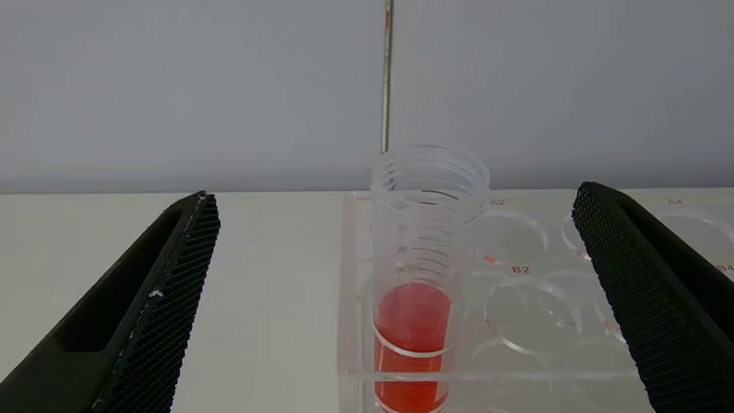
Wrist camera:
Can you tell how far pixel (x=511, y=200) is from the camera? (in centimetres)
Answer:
30.4 cm
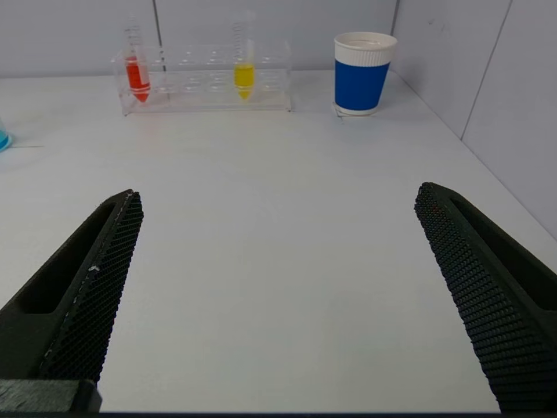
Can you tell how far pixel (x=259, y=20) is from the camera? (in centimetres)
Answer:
63.1 cm
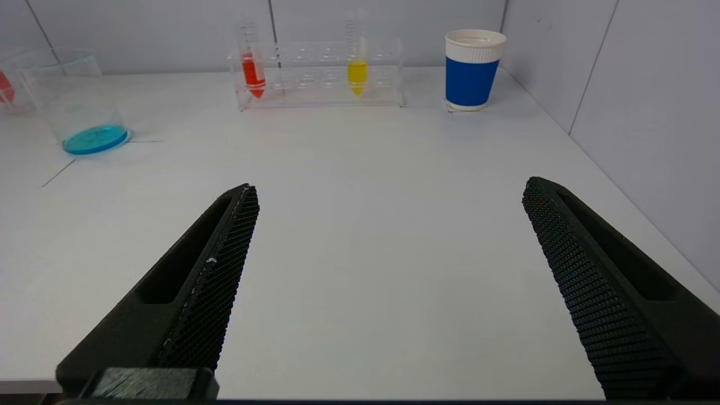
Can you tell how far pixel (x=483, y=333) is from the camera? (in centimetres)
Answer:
23.7 cm
